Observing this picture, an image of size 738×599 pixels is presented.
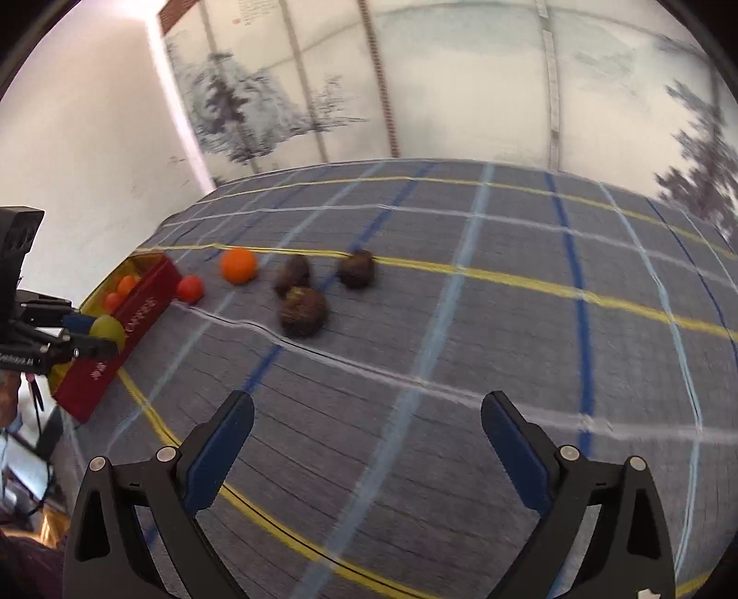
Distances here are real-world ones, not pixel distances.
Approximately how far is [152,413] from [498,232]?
0.359 metres

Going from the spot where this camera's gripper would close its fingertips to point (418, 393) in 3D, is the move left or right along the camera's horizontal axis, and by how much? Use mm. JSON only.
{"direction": "right", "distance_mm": 28}

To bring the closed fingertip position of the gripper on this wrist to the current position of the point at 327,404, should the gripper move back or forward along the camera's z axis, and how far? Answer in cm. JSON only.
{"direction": "forward", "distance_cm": 3.3}

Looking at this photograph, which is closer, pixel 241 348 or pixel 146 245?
pixel 241 348

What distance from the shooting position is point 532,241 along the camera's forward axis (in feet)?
0.779

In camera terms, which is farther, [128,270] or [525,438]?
[128,270]

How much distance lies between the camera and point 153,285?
0.263m

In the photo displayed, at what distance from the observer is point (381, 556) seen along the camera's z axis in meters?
0.095

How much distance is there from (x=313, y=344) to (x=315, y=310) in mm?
24

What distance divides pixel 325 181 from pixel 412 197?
19.9 centimetres

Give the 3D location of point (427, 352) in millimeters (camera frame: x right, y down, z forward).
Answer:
(38, 24, 175)

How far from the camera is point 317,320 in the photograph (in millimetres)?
199

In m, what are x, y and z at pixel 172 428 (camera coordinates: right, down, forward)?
(-0.143, 0.085, 0.161)

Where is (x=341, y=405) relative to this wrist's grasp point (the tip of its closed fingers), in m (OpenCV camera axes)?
(-0.016, 0.017, 0.031)

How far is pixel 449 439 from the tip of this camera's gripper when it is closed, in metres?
0.050

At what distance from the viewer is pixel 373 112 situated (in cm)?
76.0

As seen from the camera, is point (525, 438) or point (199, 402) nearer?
point (525, 438)

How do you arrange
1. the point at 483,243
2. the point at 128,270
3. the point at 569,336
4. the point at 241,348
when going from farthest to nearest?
the point at 128,270, the point at 483,243, the point at 241,348, the point at 569,336

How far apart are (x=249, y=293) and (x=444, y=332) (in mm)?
187

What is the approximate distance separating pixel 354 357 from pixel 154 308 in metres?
0.260

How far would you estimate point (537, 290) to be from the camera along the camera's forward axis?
0.629 feet

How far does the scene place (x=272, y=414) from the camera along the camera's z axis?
6.40 inches

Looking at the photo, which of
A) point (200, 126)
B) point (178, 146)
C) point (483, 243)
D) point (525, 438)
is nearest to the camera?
point (525, 438)

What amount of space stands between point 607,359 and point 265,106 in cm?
151.7

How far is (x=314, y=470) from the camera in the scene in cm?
13.4

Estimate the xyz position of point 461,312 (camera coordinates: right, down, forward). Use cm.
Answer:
(6.6, -0.1, 19.3)

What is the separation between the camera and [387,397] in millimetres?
158
